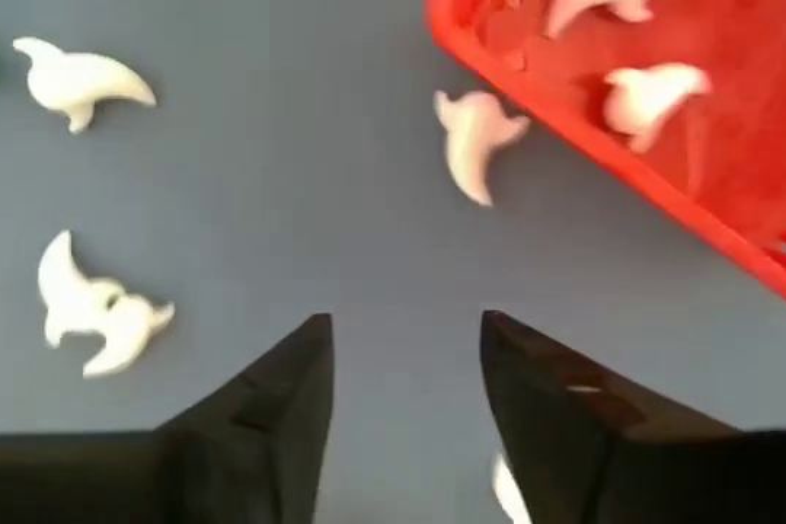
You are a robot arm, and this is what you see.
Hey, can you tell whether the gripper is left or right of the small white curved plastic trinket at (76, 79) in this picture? right
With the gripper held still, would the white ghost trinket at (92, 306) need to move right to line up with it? yes
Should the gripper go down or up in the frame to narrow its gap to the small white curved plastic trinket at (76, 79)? up
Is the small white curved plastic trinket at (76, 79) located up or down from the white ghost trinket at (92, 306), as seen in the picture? up
